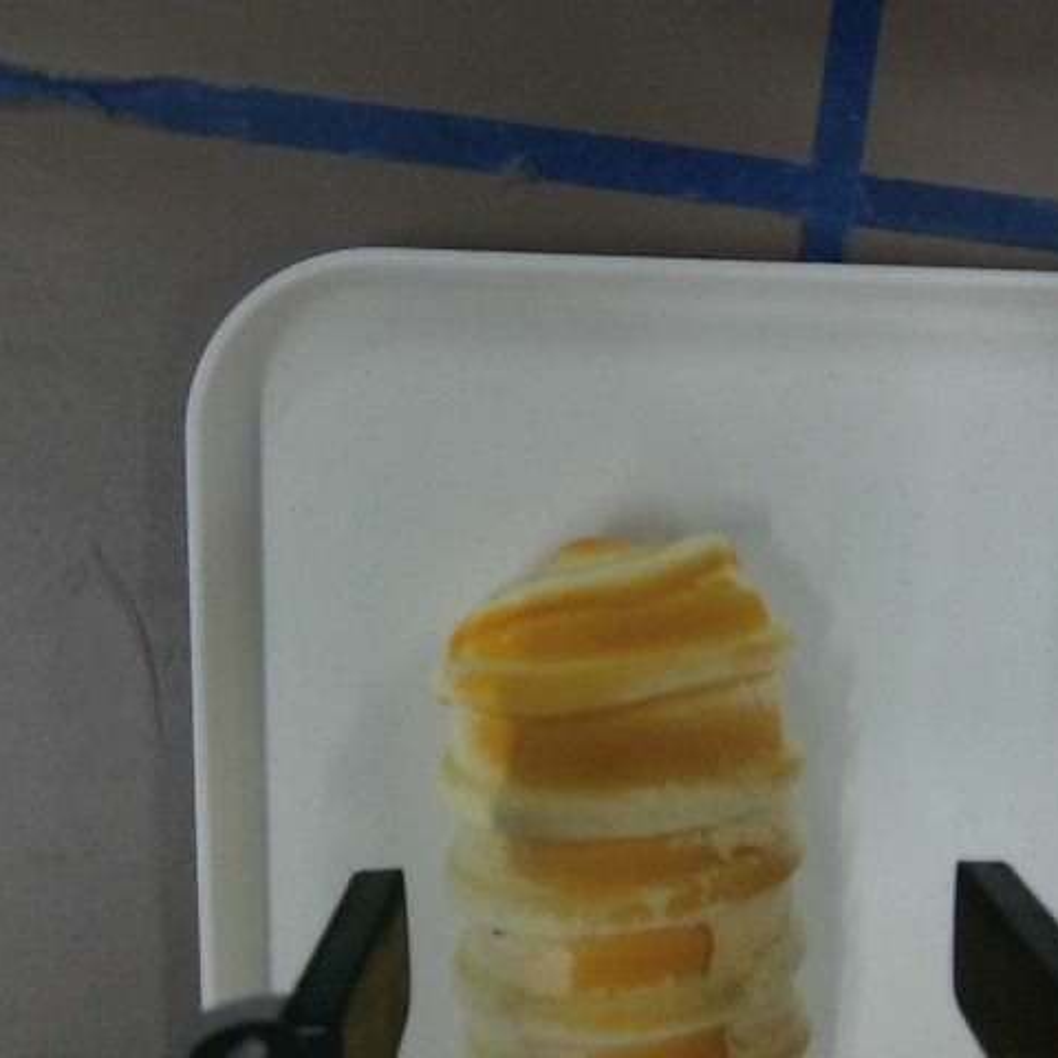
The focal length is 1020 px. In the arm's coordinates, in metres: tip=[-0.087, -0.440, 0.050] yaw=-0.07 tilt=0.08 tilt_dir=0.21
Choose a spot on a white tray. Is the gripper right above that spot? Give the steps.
White tray: pixel (1008, 490)
Where the gripper would land: (666, 871)
Offset right in the picture ≈ 0.077 m
Offset up in the picture ≈ 0.062 m
Picture right, in the arm's axes = (cos(yaw), sin(yaw)) = (cos(-0.07), sin(-0.07)) = (0.998, -0.070)
Picture up, in the arm's axes = (-sin(yaw), cos(yaw)) = (0.070, 0.998)
Move = offset right × picture right + offset up × picture up = 0.077 × (0.998, -0.070) + 0.062 × (0.070, 0.998) = (0.081, 0.056) m
Goal = tip + move = (-0.087, -0.440) + (0.081, 0.056) = (-0.006, -0.384) m
Length of the move = √(0.081² + 0.056²) = 0.098 m
Lined up (within 0.02 m)? 0.098 ≥ 0.02, so no
